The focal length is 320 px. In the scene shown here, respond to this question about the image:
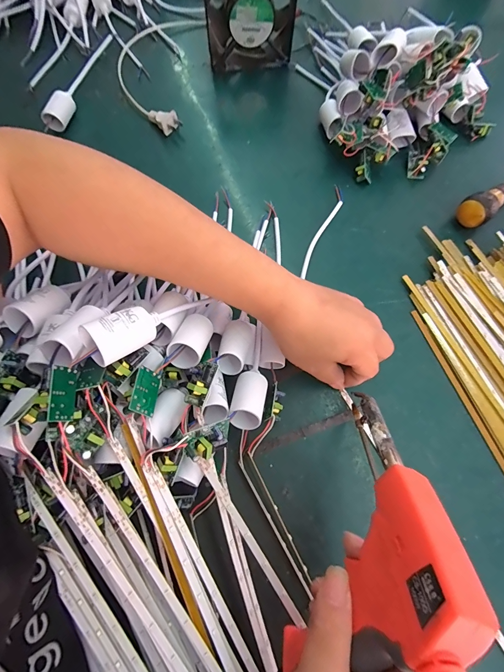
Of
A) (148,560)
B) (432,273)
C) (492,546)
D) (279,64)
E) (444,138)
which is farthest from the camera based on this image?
(279,64)

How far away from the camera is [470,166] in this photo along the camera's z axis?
0.432 m

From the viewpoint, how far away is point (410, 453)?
307 mm

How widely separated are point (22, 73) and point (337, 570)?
0.728m

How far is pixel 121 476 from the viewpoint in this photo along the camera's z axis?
0.813 feet

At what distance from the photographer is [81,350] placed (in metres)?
0.217

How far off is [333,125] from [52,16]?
18.77 inches

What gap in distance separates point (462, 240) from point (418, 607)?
0.383 metres

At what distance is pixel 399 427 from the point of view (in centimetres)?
31.3

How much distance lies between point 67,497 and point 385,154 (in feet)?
1.569

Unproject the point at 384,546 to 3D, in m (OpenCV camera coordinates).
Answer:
(0.074, 0.118, 0.178)

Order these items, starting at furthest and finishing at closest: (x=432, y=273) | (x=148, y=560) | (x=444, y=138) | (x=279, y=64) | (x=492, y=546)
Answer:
(x=279, y=64)
(x=444, y=138)
(x=432, y=273)
(x=492, y=546)
(x=148, y=560)

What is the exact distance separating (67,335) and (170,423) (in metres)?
0.097

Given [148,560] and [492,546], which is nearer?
[148,560]

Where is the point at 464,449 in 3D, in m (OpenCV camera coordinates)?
(0.205, 0.109, 0.307)

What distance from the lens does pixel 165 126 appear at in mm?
432

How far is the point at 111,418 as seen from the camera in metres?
0.228

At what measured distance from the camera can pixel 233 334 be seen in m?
0.281

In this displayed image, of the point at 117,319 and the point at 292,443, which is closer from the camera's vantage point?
the point at 117,319

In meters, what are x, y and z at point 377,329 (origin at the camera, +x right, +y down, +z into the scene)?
(0.110, -0.006, 0.280)

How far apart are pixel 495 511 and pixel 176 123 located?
574 millimetres

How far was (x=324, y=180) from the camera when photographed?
1.374 ft
